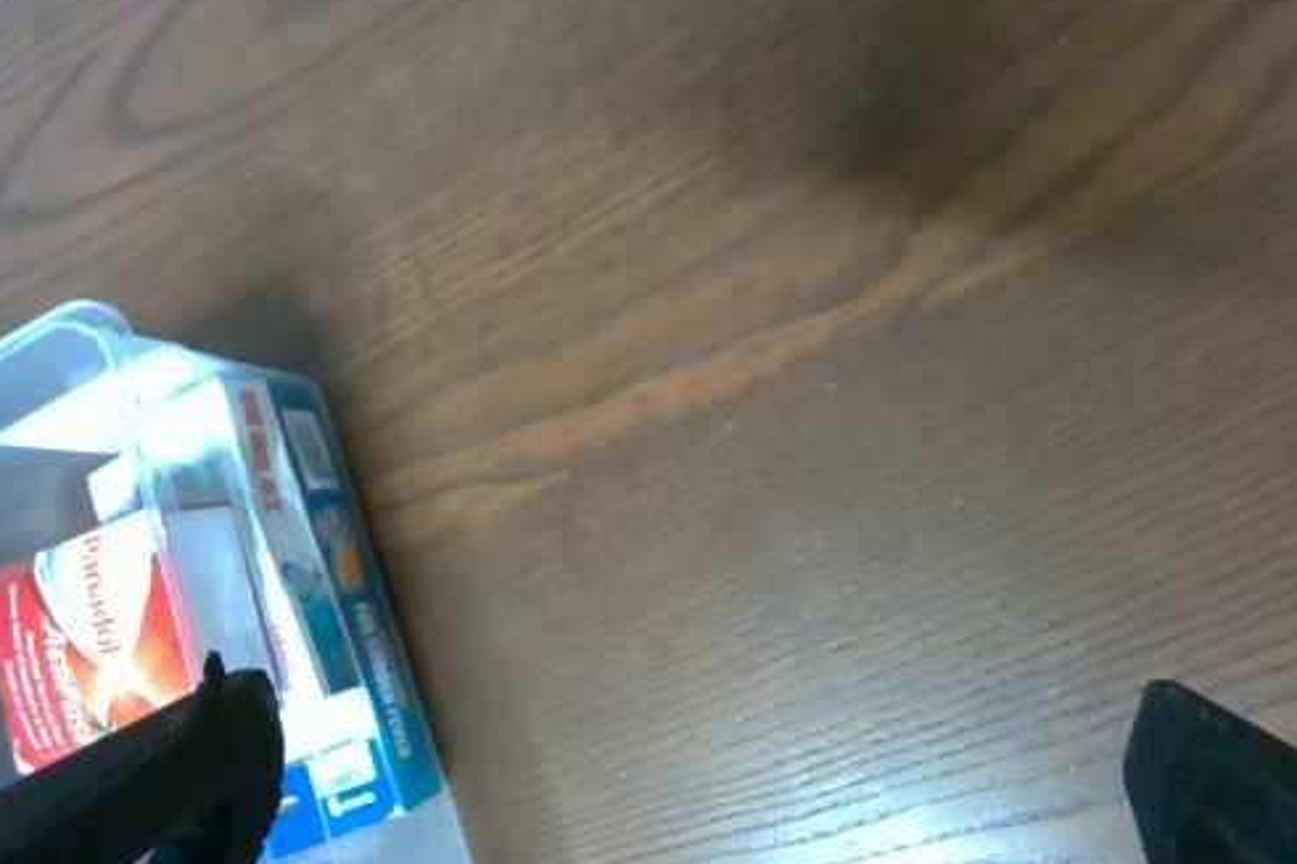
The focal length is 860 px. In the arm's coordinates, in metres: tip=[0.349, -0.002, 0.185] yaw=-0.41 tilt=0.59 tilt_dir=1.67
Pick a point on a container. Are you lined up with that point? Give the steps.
Container: at (56, 437)
Where the gripper would land: (892, 582)
Error right in the image ≈ -0.304 m
Error up in the image ≈ 0.050 m
Image right, in the arm's axes = (cos(yaw), sin(yaw)) = (cos(-0.41), sin(-0.41)) = (0.917, -0.399)
Image up, in the arm's axes = (-sin(yaw), cos(yaw)) = (0.399, 0.917)
Move = error right × image right + error up × image up = -0.304 × (0.917, -0.399) + 0.050 × (0.399, 0.917) = (-0.259, 0.167) m
Target = tip + move = (0.349, -0.002) + (-0.259, 0.167) = (0.090, 0.165) m
Length of the move = √((-0.259)² + 0.167²) = 0.308 m
Lined up (within 0.02 m)? 0.308 ≥ 0.02, so no
